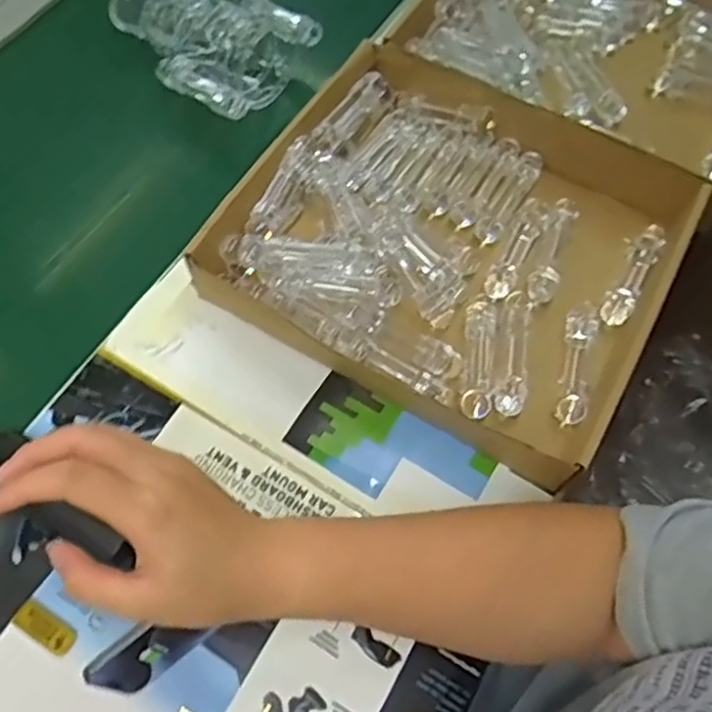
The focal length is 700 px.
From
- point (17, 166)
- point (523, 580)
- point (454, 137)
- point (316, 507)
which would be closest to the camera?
point (523, 580)

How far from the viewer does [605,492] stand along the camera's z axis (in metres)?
0.930

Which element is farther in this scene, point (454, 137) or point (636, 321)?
point (454, 137)

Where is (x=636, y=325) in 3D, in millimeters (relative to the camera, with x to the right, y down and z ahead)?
(213, -24, 544)

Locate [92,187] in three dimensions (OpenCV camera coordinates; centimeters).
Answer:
(-31.6, -20.3, 82.4)

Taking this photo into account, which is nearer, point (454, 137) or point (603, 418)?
point (603, 418)

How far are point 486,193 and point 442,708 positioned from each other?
0.410 meters

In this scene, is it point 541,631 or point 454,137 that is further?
point 454,137

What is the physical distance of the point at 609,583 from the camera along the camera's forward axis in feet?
1.311

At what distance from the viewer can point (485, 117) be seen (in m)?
0.590

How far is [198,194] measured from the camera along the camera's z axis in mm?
804

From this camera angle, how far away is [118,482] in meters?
0.327

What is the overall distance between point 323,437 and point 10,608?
0.225 m

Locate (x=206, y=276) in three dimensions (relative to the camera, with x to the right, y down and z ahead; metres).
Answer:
(-0.108, -0.057, 0.500)

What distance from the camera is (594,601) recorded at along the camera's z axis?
15.66 inches

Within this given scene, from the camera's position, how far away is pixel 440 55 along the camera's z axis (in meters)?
0.601

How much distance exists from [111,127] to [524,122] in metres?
0.472

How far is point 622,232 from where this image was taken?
2.013 ft

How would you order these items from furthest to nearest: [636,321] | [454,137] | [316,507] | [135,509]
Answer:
1. [454,137]
2. [636,321]
3. [316,507]
4. [135,509]

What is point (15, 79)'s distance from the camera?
0.762 m

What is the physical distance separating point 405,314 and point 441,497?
138 millimetres

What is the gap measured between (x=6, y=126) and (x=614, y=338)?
0.694 m

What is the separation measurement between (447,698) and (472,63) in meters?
0.483
